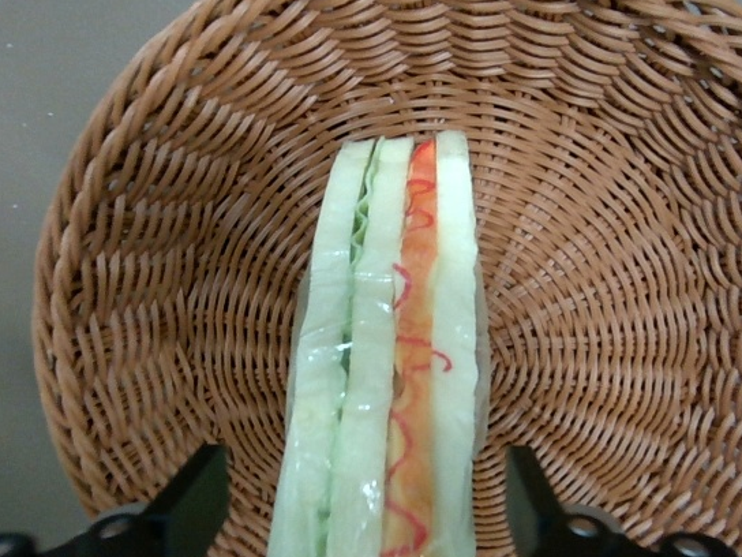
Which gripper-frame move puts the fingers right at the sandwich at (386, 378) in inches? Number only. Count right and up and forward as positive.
[+0.2, +1.3, -0.8]
